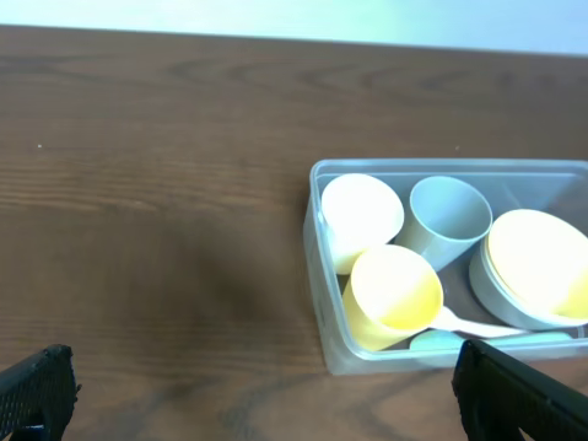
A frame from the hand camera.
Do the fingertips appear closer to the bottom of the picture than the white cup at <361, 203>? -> yes
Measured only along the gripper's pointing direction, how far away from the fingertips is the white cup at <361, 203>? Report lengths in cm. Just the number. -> 27.3
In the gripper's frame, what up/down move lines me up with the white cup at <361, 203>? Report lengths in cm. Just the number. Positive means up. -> -7.7
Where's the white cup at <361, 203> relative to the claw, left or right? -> right
